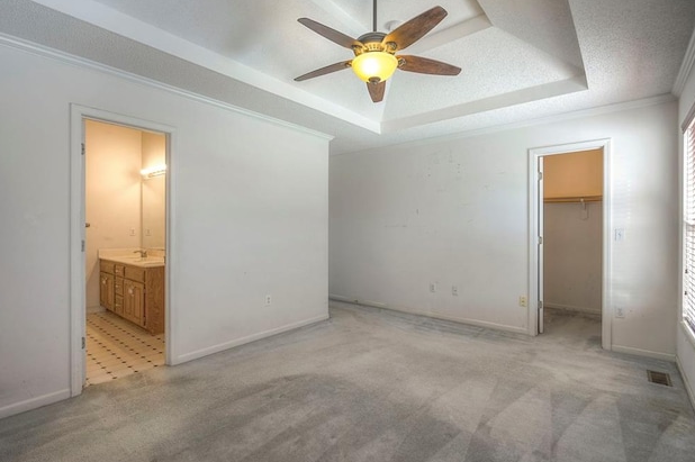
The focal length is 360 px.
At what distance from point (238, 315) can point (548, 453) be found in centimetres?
279

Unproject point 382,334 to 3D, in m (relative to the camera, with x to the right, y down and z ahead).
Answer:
(0.40, 1.16, 3.97)

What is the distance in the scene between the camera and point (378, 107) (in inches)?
164

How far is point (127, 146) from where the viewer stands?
17.1 feet

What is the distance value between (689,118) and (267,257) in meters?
3.80

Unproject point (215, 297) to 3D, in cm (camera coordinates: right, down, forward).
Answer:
(-126, 63, 340)

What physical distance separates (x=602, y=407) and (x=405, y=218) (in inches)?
122

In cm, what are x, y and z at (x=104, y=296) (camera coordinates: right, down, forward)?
(-332, 89, 487)

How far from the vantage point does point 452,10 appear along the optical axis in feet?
9.26

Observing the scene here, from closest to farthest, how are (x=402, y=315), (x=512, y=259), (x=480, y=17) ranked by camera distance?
(x=480, y=17) < (x=512, y=259) < (x=402, y=315)

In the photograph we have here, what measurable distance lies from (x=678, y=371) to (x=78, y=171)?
194 inches

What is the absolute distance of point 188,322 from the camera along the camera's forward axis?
10.5 ft

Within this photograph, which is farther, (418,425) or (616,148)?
(616,148)

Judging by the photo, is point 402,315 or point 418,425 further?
point 402,315

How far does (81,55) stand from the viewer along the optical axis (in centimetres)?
248

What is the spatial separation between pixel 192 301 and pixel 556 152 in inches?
156

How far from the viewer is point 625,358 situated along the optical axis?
3218 millimetres

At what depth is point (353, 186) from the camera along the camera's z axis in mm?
5577

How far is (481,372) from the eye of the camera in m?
2.89

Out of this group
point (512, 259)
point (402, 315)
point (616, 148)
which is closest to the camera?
point (616, 148)

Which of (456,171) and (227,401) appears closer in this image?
(227,401)

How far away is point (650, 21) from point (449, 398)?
8.56ft

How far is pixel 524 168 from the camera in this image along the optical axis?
396cm
